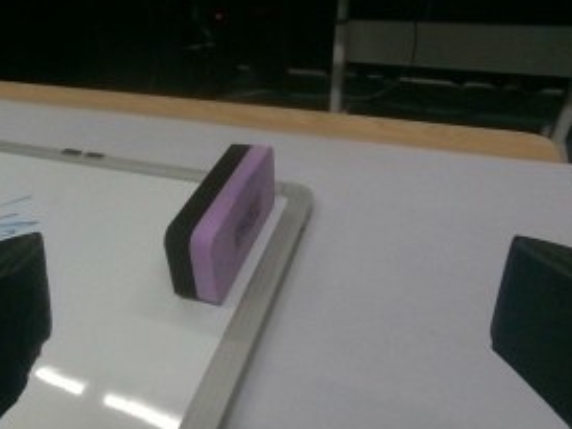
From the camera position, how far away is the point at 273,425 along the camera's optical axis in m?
0.21

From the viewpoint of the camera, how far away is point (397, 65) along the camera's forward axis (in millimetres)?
1724

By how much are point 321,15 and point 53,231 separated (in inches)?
70.74

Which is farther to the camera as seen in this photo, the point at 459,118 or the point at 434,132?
the point at 459,118

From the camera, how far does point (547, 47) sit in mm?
1556

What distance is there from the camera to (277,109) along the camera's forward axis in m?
0.54

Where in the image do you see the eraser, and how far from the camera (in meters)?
[221, 222], 0.238 meters

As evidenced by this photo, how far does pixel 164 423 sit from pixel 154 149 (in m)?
0.28

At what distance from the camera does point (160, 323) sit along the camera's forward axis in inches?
9.75

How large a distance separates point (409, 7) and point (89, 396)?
5.595ft

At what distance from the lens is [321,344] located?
24.8cm

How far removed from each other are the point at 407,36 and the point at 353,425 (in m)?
1.65

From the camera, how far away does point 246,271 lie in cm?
28.1

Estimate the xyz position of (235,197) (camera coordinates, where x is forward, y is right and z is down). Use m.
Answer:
(0.257, -0.029, -0.009)

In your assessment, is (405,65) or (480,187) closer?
(480,187)

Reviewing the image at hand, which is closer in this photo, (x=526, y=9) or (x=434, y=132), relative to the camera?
(x=434, y=132)

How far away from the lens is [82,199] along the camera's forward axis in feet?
1.12

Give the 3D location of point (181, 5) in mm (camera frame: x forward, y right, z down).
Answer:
(1688, -396, -788)
